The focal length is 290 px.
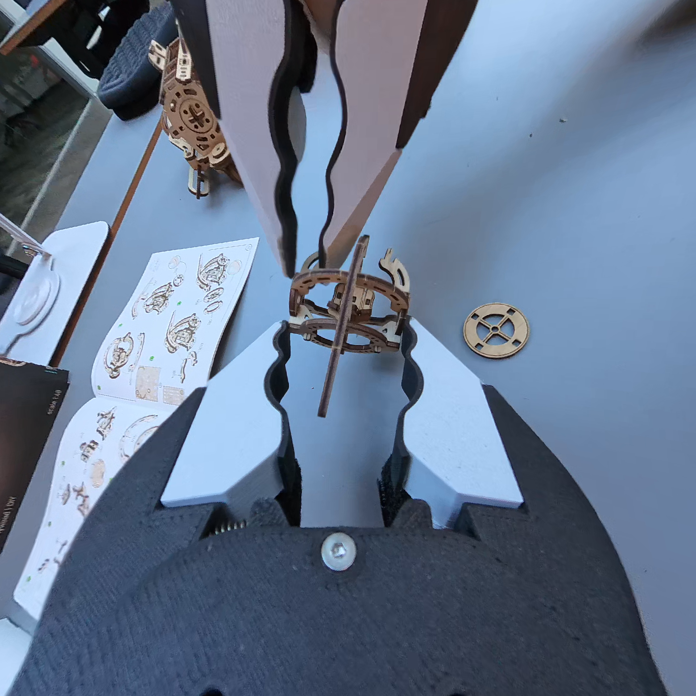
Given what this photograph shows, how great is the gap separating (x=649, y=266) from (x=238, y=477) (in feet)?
0.617

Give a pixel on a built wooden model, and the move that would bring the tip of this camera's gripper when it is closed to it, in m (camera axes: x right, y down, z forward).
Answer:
(192, 113), offset (-0.124, -0.173, 0.080)

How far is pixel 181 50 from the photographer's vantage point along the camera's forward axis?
0.233m

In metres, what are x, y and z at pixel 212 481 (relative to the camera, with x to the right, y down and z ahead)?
(-0.030, 0.030, 0.065)

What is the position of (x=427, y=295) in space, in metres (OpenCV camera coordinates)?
(0.047, -0.031, 0.171)

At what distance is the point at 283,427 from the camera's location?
7.8 centimetres

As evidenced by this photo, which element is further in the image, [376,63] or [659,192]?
[659,192]

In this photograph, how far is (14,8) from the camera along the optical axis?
2798 millimetres

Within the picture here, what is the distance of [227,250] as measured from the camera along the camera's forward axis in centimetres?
25.6

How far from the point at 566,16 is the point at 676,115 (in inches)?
4.51

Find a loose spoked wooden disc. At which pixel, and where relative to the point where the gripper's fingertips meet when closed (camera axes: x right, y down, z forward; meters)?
(496, 330), offset (0.077, 0.006, -0.003)

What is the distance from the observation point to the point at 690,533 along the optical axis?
10.4cm

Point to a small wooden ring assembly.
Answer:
(380, 286)

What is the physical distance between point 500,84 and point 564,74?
3.6cm

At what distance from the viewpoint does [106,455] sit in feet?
0.715

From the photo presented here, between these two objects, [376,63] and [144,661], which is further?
[376,63]

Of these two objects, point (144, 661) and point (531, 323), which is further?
point (531, 323)

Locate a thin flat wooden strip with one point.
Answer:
(340, 331)

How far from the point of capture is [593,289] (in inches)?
5.49

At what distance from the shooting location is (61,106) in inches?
137.89

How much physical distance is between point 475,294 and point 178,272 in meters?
0.258
